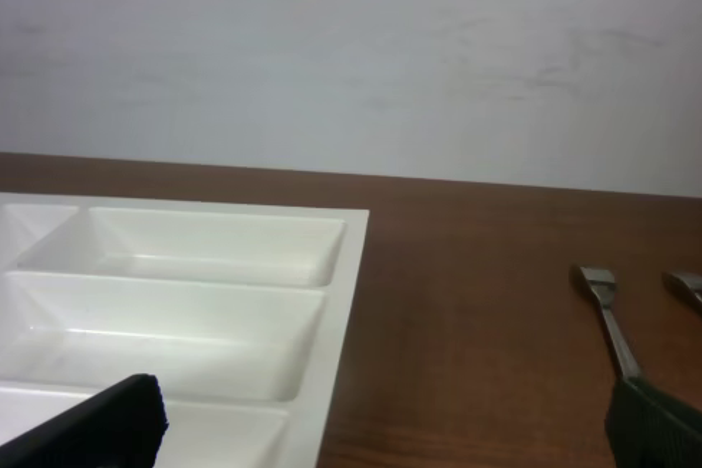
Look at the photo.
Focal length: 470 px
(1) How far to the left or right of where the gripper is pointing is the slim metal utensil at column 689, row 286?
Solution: Right: 0.268m
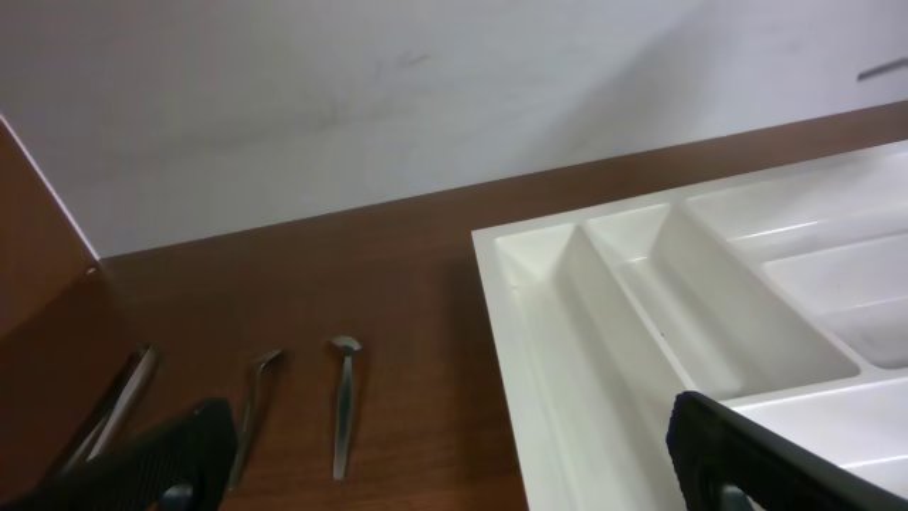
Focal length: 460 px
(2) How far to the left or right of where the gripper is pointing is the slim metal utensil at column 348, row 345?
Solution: Left: 0.091m
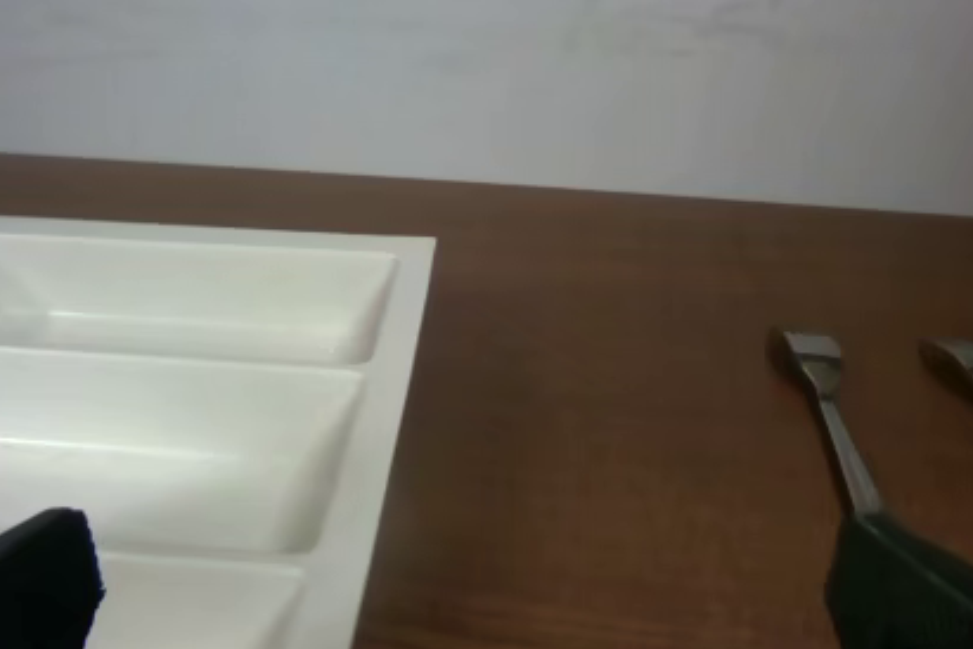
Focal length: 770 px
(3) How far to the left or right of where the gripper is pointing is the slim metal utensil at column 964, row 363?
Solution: Right: 0.268m
